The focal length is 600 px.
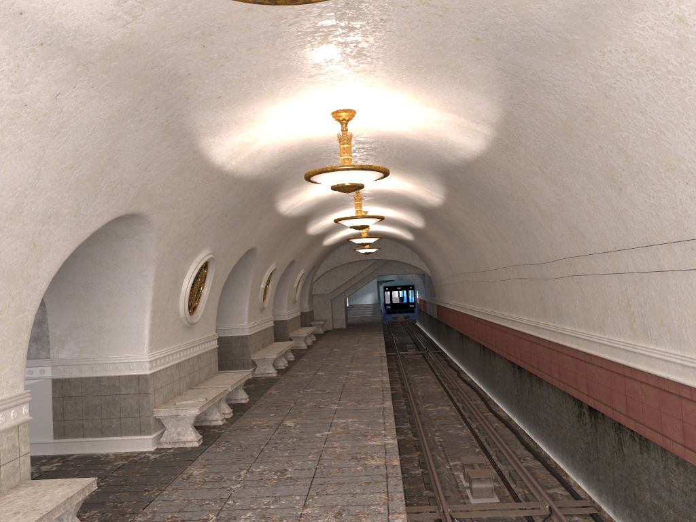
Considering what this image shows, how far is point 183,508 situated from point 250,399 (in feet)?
17.6

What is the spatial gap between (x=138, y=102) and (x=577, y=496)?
7.11m

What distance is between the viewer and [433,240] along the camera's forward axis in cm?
1806

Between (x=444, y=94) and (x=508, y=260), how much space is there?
541cm

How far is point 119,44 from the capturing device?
13.0 ft

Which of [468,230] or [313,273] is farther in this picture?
[313,273]

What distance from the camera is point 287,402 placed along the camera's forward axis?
1054cm

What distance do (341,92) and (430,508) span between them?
5244 mm

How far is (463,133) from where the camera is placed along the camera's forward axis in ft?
23.2

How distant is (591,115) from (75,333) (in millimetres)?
6604

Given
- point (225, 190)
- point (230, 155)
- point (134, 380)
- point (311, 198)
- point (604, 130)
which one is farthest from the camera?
point (311, 198)

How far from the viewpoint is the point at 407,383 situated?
16.6m

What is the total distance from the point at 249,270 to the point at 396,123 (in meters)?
6.83

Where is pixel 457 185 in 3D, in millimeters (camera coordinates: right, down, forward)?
(1780, -1229, 9772)

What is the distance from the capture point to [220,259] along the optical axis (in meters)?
10.4

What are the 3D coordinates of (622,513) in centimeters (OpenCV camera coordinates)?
(318, 292, 698)

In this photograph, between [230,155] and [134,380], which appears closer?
[230,155]

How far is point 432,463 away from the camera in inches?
360

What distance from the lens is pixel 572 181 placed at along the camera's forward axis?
19.9 ft

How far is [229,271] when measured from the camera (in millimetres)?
11305

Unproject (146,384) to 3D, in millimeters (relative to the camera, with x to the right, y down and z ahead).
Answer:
(-2592, 1587, 7754)

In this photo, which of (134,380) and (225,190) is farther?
(225,190)

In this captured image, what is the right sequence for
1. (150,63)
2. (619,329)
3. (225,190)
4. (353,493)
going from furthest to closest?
1. (225,190)
2. (619,329)
3. (353,493)
4. (150,63)
